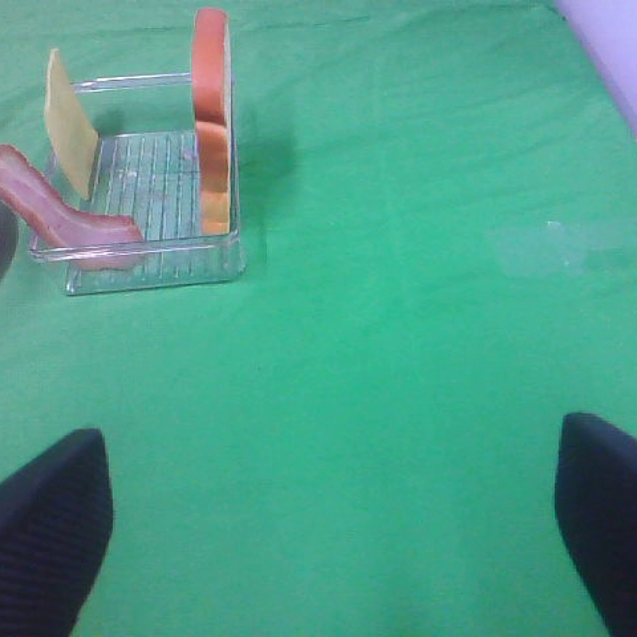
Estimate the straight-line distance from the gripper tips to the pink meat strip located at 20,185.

36.4cm

